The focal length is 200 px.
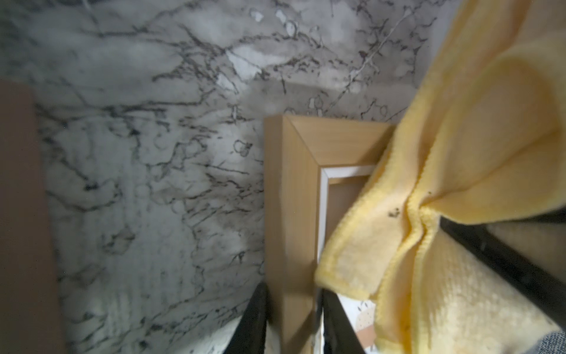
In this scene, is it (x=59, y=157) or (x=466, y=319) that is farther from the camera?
(x=466, y=319)

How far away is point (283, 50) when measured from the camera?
7.9cm

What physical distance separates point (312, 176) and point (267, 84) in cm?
3.9

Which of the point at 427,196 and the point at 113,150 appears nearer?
the point at 113,150

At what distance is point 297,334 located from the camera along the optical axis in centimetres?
7.7

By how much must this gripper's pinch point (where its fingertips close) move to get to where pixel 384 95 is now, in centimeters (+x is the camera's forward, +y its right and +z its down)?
(1.3, 5.3, -9.3)

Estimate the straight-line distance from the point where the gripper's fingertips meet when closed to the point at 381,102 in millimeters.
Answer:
104

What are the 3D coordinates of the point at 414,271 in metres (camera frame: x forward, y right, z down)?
(0.095, 0.060, 0.041)

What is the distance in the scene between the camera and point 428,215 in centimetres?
8.7

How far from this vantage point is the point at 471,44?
0.068 metres

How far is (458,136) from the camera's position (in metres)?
0.074

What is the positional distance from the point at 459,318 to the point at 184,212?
122 millimetres

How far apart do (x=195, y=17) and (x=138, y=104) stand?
3.3cm

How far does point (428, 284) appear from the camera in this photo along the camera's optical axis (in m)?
0.091

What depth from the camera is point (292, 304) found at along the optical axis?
73mm

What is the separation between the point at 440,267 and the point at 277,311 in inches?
2.94

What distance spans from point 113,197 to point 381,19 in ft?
0.441

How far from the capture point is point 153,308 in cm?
7.4

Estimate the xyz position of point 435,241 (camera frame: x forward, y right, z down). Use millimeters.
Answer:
(92, 68, 27)

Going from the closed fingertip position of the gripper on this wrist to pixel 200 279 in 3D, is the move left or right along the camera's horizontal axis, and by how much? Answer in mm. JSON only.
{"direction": "left", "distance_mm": 36}

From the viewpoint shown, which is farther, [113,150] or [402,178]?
[402,178]

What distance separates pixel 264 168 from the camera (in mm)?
80

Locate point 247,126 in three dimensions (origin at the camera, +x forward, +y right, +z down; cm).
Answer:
(7.8, -1.6, -1.9)
